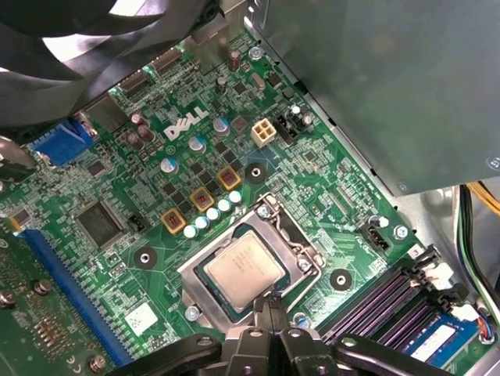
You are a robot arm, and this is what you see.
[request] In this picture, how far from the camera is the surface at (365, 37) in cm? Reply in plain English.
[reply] Maybe 12.5 centimetres.
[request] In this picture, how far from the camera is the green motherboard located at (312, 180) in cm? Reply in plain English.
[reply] Maybe 17.8 centimetres.
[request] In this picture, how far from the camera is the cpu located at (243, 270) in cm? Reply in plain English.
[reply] Maybe 16.2 centimetres.
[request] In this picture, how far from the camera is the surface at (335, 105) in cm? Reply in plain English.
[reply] Maybe 17.8 centimetres.
